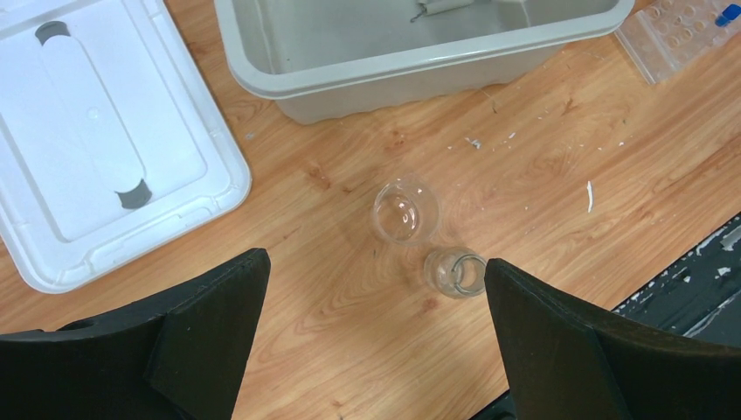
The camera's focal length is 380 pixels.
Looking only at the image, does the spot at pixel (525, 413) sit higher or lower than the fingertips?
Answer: Lower
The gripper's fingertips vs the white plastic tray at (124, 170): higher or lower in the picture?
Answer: Lower
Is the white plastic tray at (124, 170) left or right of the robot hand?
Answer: Left
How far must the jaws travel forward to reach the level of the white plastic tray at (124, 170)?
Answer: 0.177 m
